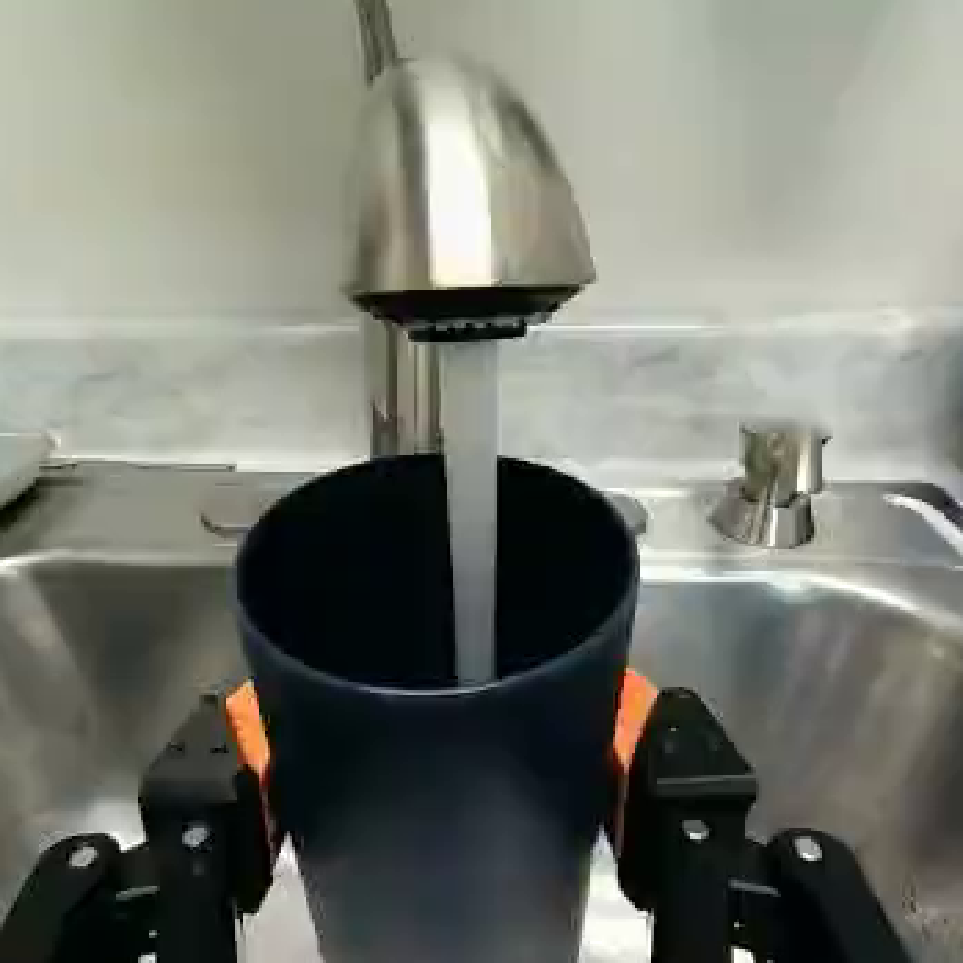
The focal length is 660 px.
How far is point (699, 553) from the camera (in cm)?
34.9
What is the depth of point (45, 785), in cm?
41.1
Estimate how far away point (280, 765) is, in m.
0.120
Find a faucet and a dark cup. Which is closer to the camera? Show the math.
Faucet: at (765, 506), depth ≈ 35.5 cm
Dark cup: at (434, 804), depth ≈ 10.3 cm
Comparison: 10.3 < 35.5
Closer: dark cup
